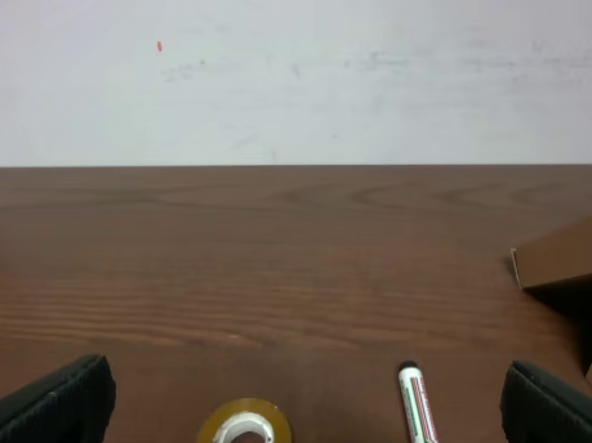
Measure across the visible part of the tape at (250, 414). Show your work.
Actual size ≈ 5.2 cm
Edges: (200, 430), (289, 430)
Size in the image = 289 − 200 = 89 px
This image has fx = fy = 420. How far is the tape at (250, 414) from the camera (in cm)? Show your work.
Distance from the camera = focal length × actual size ÷ size in the image = 420 × 5.2 ÷ 89 = 24.5 cm
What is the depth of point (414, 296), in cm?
36.7
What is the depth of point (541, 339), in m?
0.322
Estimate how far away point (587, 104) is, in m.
0.535
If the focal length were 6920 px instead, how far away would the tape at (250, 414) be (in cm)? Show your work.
Distance from the camera = focal length × actual size ÷ size in the image = 6920 × 5.2 ÷ 89 = 404.3 cm
